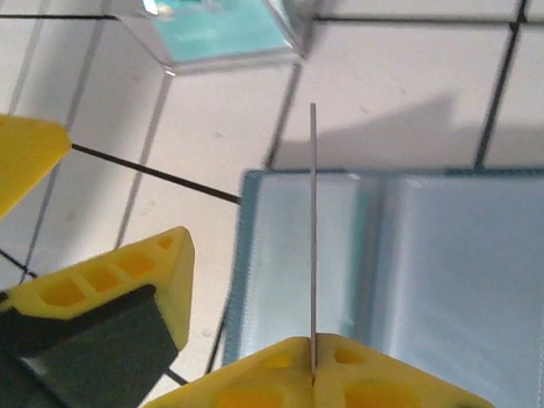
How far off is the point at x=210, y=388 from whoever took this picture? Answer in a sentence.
The depth of the point at x=210, y=388 is 7.1 cm.
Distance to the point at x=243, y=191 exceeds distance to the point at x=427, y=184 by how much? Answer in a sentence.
The extra depth of the point at x=243, y=191 over the point at x=427, y=184 is 5.4 cm.
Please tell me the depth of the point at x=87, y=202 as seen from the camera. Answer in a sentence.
The estimated depth of the point at x=87, y=202 from the camera is 32.4 cm.
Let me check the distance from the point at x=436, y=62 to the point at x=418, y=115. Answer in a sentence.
The distance separating the point at x=436, y=62 and the point at x=418, y=115 is roughly 2.4 cm.
